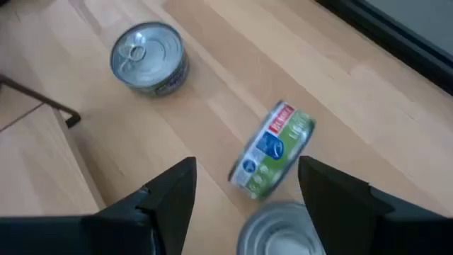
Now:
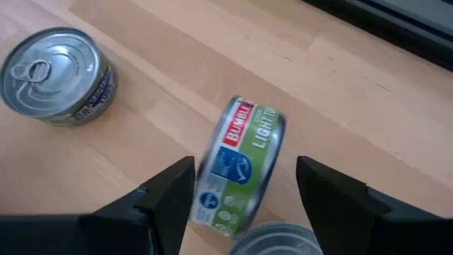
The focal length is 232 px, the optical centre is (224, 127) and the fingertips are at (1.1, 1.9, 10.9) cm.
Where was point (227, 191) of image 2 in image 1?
[263, 162]
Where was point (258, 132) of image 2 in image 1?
[294, 128]
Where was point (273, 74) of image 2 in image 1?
[315, 87]
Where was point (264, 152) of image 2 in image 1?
[294, 143]
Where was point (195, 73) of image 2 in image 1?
[252, 75]
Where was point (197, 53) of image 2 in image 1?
[257, 59]
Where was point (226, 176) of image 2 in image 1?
[265, 152]
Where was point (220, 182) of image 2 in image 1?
[260, 155]
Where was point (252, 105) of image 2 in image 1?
[293, 109]
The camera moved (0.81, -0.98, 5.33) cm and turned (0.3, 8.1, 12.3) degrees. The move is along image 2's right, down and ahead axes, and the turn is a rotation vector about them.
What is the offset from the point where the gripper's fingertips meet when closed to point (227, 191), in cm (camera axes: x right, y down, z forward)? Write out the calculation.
Match in image 1: (263, 162)
Lens distortion: small
Without the rotation = (263, 162) rotated by (-0.3, -8.1, -12.3) degrees = (237, 157)
Parallax in y = 157 - 191 = -34 px
Pixels from centre = 157 - 127 = 30 px
Depth = (focal length · move down - pixels from centre · move ahead) / parallax = (232 · (-0.98) - 30 · 5.33) / (-34) = (-227.36 - 159.9) / (-34) = -387.26 / (-34) = 11.4 cm
Right of the camera = (x - centre x) · depth / focal length = (227 - 224) · 11.4 / 232 = 0.1 cm
Down from the camera = (y - centre y) · depth / focal length = (191 - 127) · 11.4 / 232 = 3.1 cm
Offset = (right, down, depth) - fingertips = (0.1, 3.1, 11.4) - (1.1, 1.9, 10.9) = (-1.0, 1.2, 0.5) cm
Between the fingers? maybe
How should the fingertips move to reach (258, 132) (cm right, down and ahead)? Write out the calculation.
Match in image 1: (294, 128)
Lens distortion: small
Without the rotation = (294, 128) rotated by (-0.3, -8.1, -12.3) degrees = (258, 118)
Parallax in y = 118 - 132 = -14 px
Pixels from centre = 118 - 127 = -9 px
Depth = (focal length · move down - pixels from centre · move ahead) / parallax = (232 · (-0.98) - (-9) · 5.33) / (-14) = (-227.36 - (-47.97)) / (-14) = -179.39 / (-14) = 12.8 cm
Right of the camera = (x - centre x) · depth / focal length = (258 - 224) · 12.8 / 232 = 1.9 cm
Down from the camera = (y - centre y) · depth / focal length = (132 - 127) · 12.8 / 232 = 0.3 cm
Offset = (right, down, depth) - fingertips = (1.9, 0.3, 12.8) - (1.1, 1.9, 10.9) = (0.8, -1.6, 1.9) cm
Between the fingers? no
